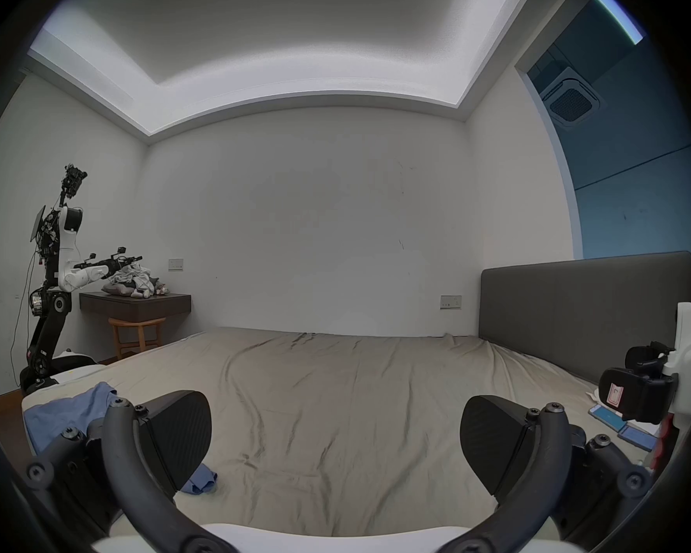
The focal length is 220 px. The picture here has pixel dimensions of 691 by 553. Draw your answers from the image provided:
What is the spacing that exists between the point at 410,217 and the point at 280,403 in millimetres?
1405

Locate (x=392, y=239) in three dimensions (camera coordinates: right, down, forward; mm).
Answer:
(325, -262, 1513)

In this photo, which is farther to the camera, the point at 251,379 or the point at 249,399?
the point at 251,379

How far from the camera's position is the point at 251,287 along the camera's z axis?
1.503 m

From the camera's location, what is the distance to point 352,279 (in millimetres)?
1505

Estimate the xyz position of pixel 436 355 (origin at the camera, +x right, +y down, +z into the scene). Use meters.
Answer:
(0.490, 0.417, 1.070)

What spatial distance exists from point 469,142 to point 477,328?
158.1 cm

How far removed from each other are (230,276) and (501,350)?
1892 millimetres

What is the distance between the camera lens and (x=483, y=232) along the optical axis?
1.514m

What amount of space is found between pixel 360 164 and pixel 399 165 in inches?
11.61

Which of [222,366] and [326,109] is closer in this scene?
[222,366]

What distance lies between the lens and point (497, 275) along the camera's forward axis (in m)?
1.264

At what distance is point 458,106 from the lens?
1381mm

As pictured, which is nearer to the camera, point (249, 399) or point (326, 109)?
point (249, 399)

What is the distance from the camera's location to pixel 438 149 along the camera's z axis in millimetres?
1535

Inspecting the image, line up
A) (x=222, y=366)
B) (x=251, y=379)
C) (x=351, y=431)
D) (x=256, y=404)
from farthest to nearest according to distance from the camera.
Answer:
1. (x=222, y=366)
2. (x=251, y=379)
3. (x=256, y=404)
4. (x=351, y=431)

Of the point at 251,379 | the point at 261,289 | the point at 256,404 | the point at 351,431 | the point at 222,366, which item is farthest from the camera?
the point at 261,289

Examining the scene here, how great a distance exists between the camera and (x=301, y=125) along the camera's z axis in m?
1.539

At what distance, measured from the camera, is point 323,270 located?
150.6 cm

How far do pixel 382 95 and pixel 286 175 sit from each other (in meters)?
1.042

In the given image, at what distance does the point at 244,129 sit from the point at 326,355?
1.926 metres

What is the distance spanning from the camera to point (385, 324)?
1.499 metres

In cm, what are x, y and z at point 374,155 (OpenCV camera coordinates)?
(22.9, -92.7, 153.1)
